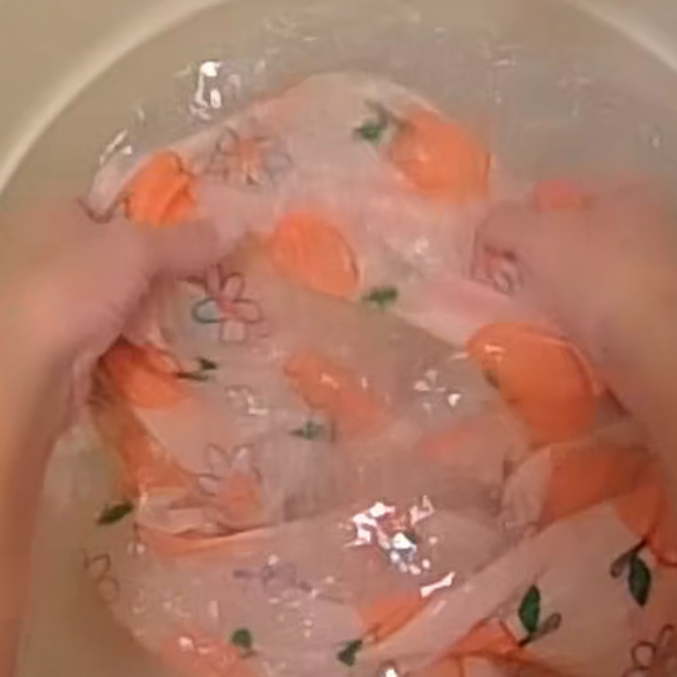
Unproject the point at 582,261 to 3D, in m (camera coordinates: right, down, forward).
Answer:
(0.087, -0.027, 0.421)

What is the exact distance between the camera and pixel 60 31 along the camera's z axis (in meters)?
0.458

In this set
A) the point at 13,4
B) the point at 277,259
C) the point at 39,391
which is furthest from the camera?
the point at 277,259

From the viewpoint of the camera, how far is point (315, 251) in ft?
1.595

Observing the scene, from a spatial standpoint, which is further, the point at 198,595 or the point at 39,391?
the point at 198,595

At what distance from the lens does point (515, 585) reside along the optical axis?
459 mm

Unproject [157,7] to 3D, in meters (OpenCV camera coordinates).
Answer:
(-0.073, -0.134, 0.474)

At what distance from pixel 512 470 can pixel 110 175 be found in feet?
0.669

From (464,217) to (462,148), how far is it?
0.130 feet

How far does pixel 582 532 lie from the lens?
1.517 feet

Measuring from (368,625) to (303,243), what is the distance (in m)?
0.159

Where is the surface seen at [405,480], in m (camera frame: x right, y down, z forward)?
(0.028, 0.060, 0.490)

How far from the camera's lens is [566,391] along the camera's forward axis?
1.565 feet

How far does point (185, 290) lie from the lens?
46.2cm

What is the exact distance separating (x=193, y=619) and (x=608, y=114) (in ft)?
0.936

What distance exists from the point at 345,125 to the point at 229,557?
0.195 meters

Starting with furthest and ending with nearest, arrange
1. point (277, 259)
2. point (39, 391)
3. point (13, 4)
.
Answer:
point (277, 259)
point (13, 4)
point (39, 391)

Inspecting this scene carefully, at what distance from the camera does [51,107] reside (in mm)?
471

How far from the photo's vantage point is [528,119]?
20.48 inches

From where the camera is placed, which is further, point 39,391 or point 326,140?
point 326,140

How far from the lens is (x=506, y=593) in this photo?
460 mm

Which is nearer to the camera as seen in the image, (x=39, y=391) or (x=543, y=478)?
(x=39, y=391)

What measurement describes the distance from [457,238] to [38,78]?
18.2 centimetres
